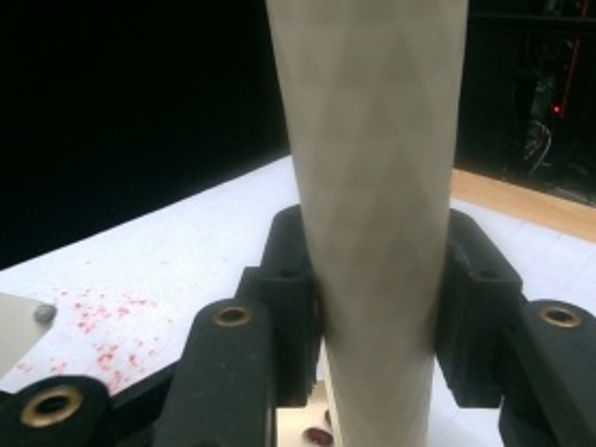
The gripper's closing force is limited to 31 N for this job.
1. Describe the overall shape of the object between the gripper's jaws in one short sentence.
It is tall and tapered, wider at the top and narrower toward the bottom.
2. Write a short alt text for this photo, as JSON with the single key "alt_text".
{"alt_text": "A black robot gripper holding a tall pale object above a white table with red marks"}
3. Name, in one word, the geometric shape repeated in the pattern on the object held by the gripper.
Triangles
4. Is the point at 375,188 less than 10 cm from the camera?
yep
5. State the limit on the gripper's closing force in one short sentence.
The gripper's closing force is limited to 31 N.
